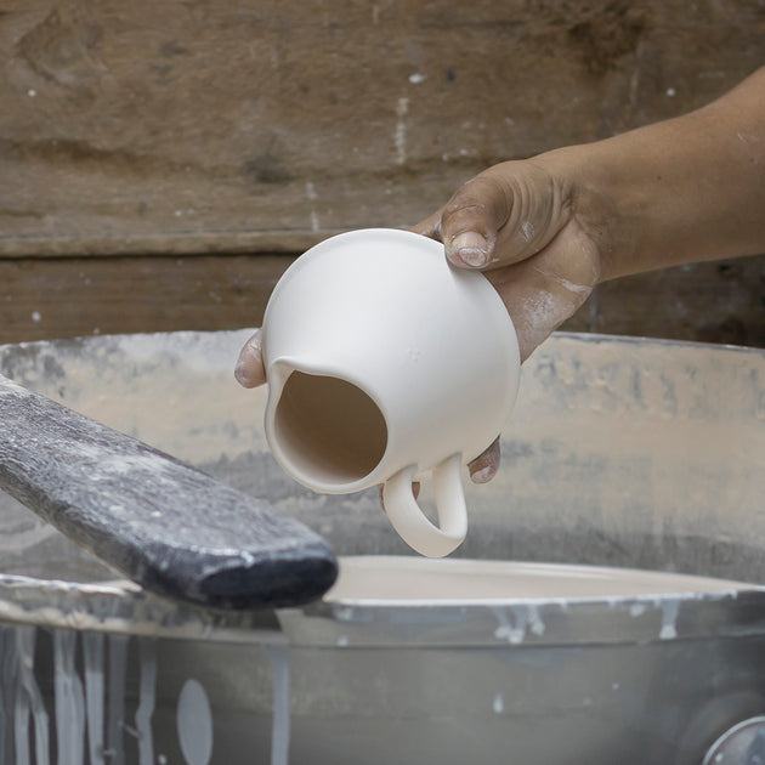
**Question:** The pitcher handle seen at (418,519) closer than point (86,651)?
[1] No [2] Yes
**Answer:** 1

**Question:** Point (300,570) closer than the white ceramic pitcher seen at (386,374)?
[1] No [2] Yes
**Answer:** 2

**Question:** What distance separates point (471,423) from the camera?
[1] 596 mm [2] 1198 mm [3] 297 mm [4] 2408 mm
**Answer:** 1

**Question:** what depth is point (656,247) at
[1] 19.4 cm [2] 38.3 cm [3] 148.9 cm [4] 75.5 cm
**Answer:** 4

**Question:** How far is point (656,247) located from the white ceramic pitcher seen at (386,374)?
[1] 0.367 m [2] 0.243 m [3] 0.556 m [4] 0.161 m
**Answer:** 2

